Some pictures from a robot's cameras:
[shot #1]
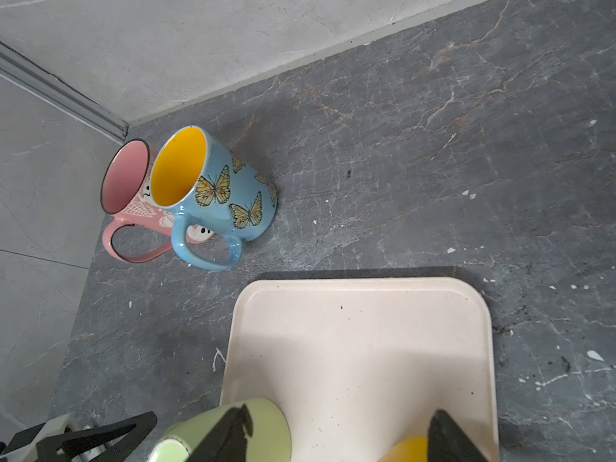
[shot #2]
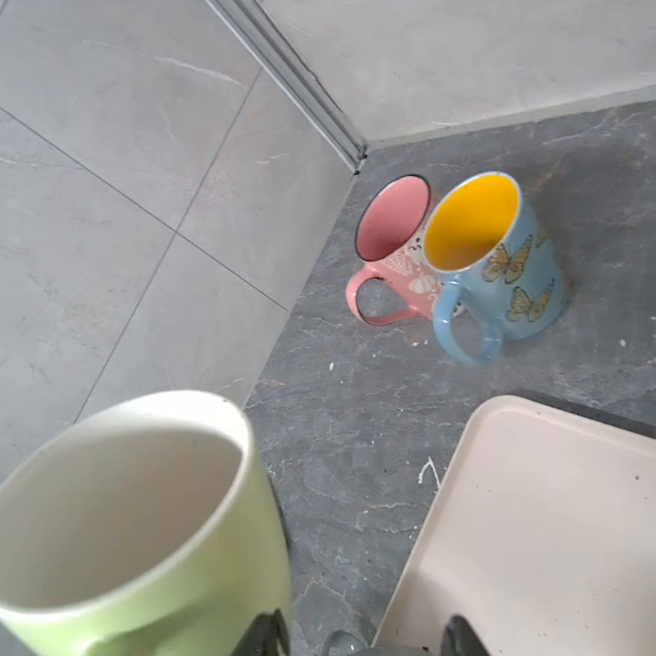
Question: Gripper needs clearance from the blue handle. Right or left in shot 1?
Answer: right

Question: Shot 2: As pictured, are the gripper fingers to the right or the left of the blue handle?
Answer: left

